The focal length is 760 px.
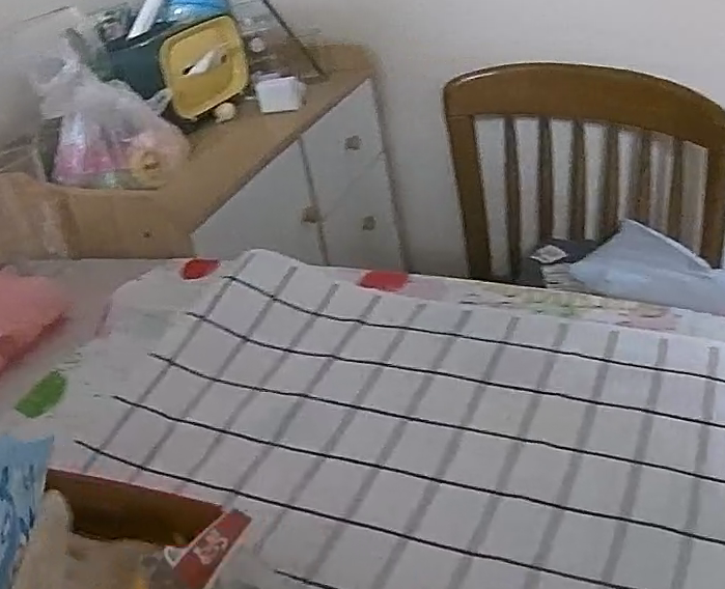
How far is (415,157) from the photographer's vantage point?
1309 mm

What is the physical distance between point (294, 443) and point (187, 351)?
13.6 centimetres

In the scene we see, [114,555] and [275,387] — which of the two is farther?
[275,387]

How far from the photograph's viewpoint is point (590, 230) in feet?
3.900

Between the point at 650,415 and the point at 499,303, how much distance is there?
16.7 cm

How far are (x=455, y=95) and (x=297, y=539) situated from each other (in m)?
0.864

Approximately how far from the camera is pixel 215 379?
0.562m

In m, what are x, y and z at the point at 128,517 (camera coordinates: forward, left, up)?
(0.397, 0.128, -0.121)

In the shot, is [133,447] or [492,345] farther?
[492,345]

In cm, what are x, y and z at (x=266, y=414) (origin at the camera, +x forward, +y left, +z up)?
(52.1, 6.6, -8.2)

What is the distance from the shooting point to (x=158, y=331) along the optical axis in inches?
25.17

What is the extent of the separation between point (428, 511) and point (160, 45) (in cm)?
78.7

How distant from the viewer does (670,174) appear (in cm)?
105.0

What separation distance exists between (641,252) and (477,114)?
0.320m

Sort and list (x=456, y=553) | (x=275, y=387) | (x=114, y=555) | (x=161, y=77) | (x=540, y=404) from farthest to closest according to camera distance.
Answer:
1. (x=161, y=77)
2. (x=275, y=387)
3. (x=540, y=404)
4. (x=456, y=553)
5. (x=114, y=555)

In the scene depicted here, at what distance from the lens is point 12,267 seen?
2.649 ft

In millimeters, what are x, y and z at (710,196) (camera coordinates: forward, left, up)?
(980, -477, 149)

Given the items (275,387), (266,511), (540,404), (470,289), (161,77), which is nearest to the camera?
(266,511)

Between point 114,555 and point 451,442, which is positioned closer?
point 114,555

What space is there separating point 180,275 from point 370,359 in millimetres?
250

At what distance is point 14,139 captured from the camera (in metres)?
0.802

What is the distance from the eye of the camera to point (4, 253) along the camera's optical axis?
838 millimetres

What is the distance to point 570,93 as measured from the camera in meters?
1.064
